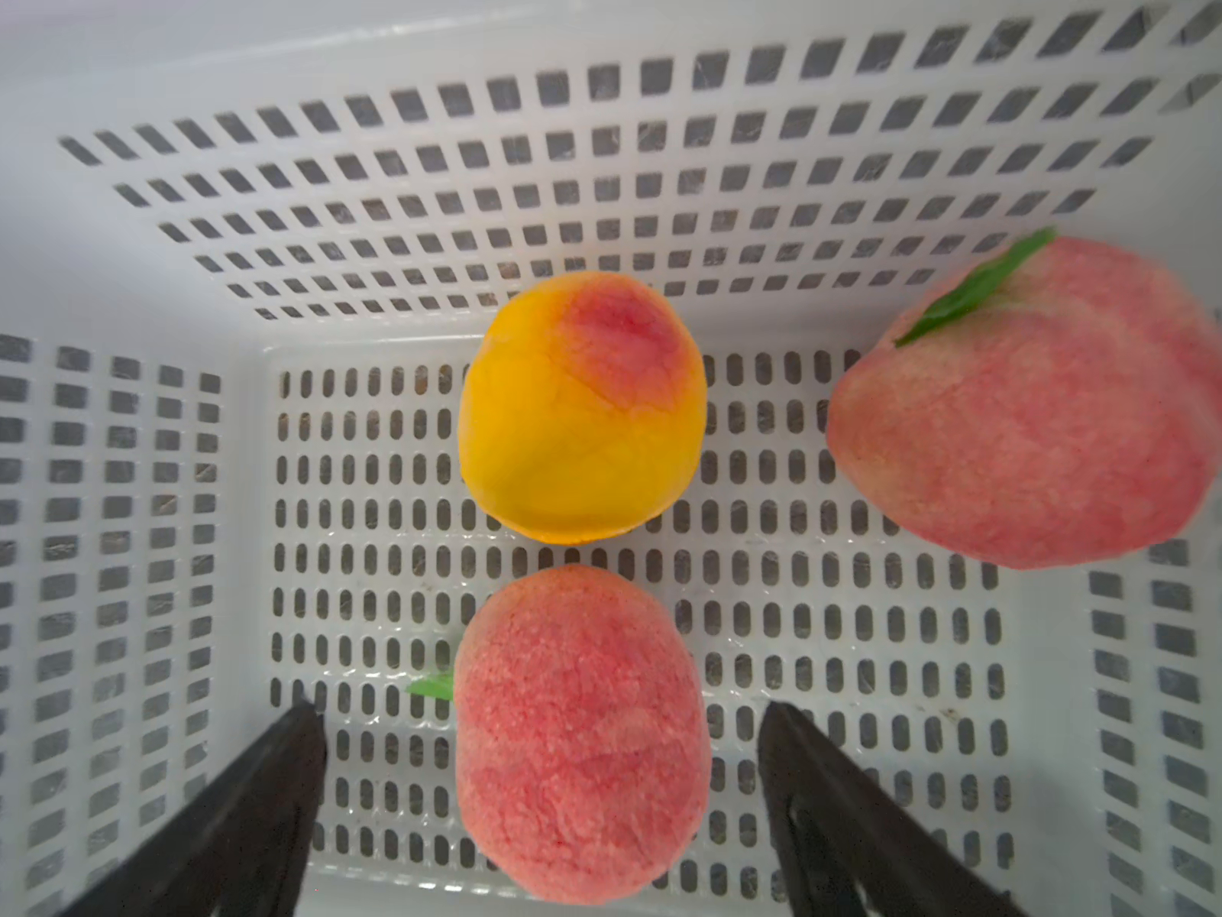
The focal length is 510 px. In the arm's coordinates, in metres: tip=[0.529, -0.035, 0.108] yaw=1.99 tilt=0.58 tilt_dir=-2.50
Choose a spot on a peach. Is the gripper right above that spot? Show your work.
Peach: at (580, 733)
Going straight down, the gripper lands at: (553, 693)
Error right in the picture: about 0.007 m
Error up in the picture: about -0.007 m
Picture right, in the arm's axes = (cos(yaw), sin(yaw)) = (cos(1.99), sin(1.99)) = (-0.407, 0.913)
Picture up, in the arm's axes = (-sin(yaw), cos(yaw)) = (-0.913, -0.407)
Move = error right * picture right + error up * picture up = 0.007 * (-0.407, 0.913) + (-0.007) * (-0.913, -0.407) = (0.004, 0.009) m
Target = tip + move = (0.529, -0.035) + (0.004, 0.009) = (0.533, -0.026) m
Length of the move = sqrt(0.004^2 + 0.009^2) = 0.010 m
Lined up (within 0.02 m)? 0.010 < 0.02, so yes
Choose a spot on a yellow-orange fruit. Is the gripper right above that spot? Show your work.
Yellow-orange fruit: at (580, 408)
Going straight down, the gripper lands at: (553, 693)
Error right in the picture: about 0.007 m
Error up in the picture: about 0.060 m
Picture right, in the arm's axes = (cos(yaw), sin(yaw)) = (cos(1.99), sin(1.99)) = (-0.407, 0.913)
Picture up, in the arm's axes = (-sin(yaw), cos(yaw)) = (-0.913, -0.407)
Move = error right * picture right + error up * picture up = 0.007 * (-0.407, 0.913) + 0.060 * (-0.913, -0.407) = (-0.058, -0.018) m
Target = tip + move = (0.529, -0.035) + (-0.058, -0.018) = (0.471, -0.053) m
Length of the move = sqrt((-0.058)^2 + (-0.018)^2) = 0.061 m
Lined up (within 0.02 m)? 0.061 >= 0.02, so no
